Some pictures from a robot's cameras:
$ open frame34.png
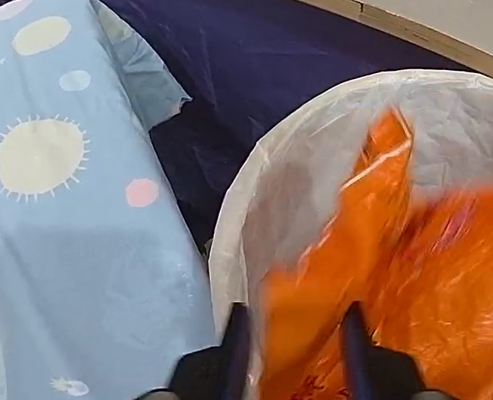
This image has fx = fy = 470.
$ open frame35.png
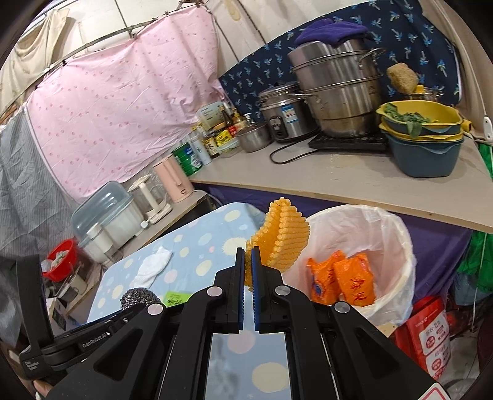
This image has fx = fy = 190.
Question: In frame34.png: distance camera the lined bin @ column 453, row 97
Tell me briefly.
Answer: Maybe 26.5 centimetres.

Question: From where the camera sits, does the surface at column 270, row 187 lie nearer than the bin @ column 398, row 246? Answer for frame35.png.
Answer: nope

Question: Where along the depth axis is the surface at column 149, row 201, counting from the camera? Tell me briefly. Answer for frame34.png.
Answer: The camera is 25.4 centimetres from the surface at column 149, row 201.

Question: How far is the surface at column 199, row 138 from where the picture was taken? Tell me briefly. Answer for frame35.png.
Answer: Roughly 109.7 centimetres.

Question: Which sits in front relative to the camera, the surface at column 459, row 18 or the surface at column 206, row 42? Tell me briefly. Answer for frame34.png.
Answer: The surface at column 459, row 18 is closest.

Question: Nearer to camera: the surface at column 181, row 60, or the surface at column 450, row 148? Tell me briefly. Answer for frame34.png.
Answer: The surface at column 450, row 148 is closer.

